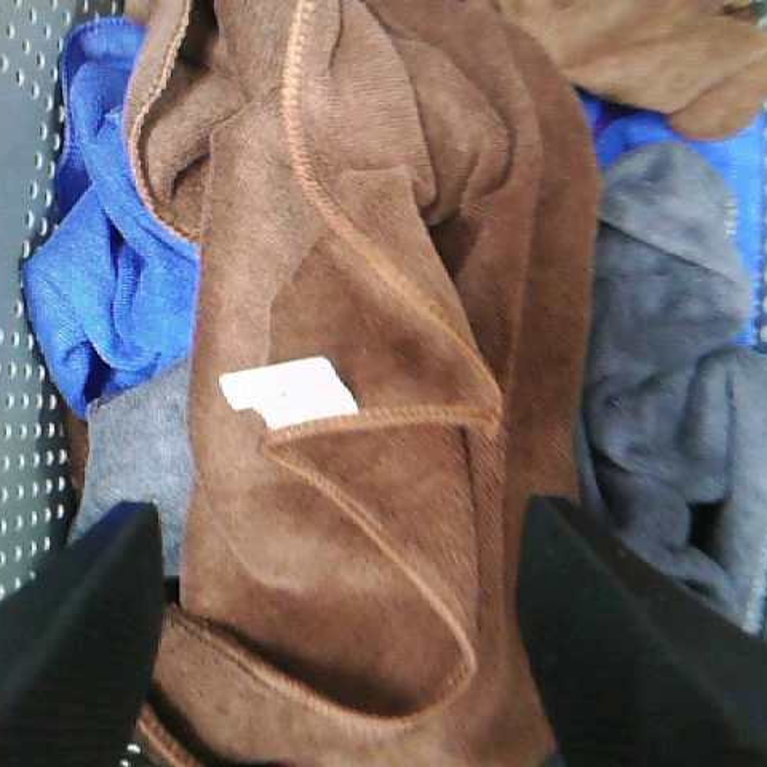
the towel at <622, 131> L/R of the fingertips: right
fingertip plane to the white tag at <302, 390> (centimeters): 8.9
Up or down in image to aim the fingers at the brown cloth at <374, 166>: up
